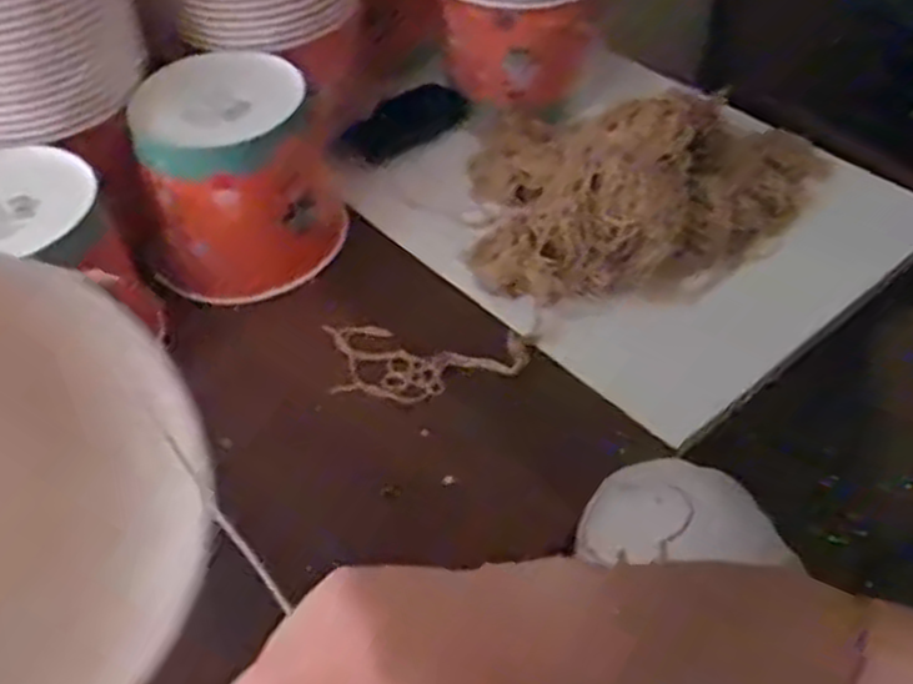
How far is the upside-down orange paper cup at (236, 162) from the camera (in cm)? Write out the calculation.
Opposite edges: (236, 50), (236, 305)
True size ≈ 19.7 cm
Size in the image = 305 − 50 = 255 px
Focal length ≈ 980 px
Depth = focal length × true size / size in the image = 980 × 19.7 / 255 = 75.7 cm
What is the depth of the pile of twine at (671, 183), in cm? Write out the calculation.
Opposite edges: (470, 193), (831, 169)
True size ≈ 28.1 cm
Size in the image = √((831 − 470)² + (193 − 169)²) = 362 px
Depth = focal length × true size / size in the image = 980 × 28.1 / 362 = 76.1 cm
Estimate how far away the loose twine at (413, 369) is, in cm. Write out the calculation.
Opposite edges: (331, 342), (532, 352)
True size ≈ 14.2 cm
Size in the image = √((532 − 331)² + (352 − 342)²) = 201 px
Depth = focal length × true size / size in the image = 980 × 14.2 / 201 = 69.2 cm
